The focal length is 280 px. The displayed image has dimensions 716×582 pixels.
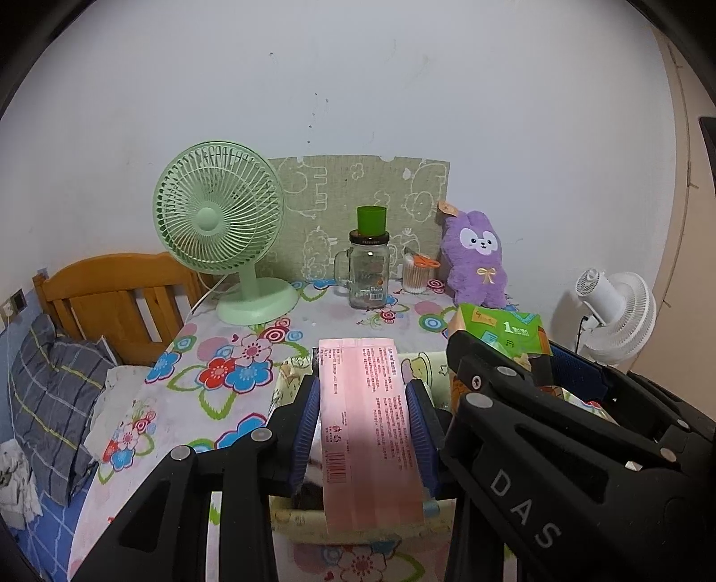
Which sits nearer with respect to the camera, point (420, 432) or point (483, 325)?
point (420, 432)

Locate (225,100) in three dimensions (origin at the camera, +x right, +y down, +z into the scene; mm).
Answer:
(-288, -453, 405)

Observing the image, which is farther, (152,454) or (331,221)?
(331,221)

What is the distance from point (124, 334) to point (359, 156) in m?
0.869

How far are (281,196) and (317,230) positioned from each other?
221mm

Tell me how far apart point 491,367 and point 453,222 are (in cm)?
52.4

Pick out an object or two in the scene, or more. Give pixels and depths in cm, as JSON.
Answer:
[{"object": "pink pack", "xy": [372, 430], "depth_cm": 10.7}, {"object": "table", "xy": [215, 349], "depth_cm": 41.2}]

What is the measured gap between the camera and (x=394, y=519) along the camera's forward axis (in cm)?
8.5

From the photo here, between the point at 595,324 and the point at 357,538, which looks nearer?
the point at 357,538

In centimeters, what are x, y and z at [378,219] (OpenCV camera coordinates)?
(3.1, -16.0, 45.3)

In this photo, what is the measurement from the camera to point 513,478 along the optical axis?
43 millimetres

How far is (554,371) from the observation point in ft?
0.362

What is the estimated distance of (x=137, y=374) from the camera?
17.42 inches

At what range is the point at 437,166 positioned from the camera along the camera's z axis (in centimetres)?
52.2

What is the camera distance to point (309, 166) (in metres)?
0.511

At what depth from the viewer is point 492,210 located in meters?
0.574

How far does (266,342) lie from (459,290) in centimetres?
37.6

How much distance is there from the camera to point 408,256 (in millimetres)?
573
